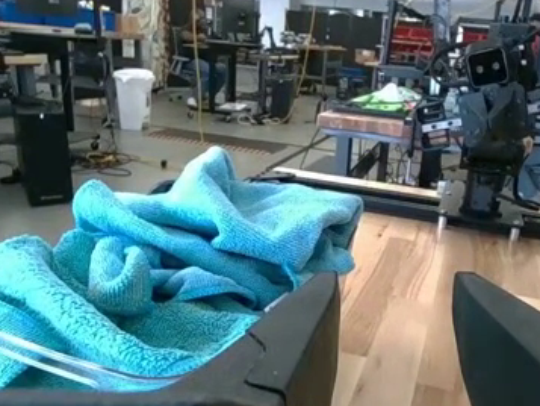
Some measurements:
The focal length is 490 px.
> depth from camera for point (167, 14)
The range from the camera to point (167, 14) is 5.42 m.
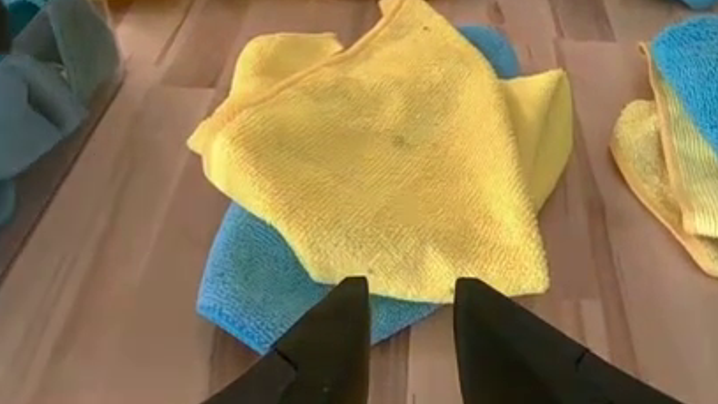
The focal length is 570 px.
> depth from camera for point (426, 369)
The range from the camera to point (426, 369) is 0.24 m.
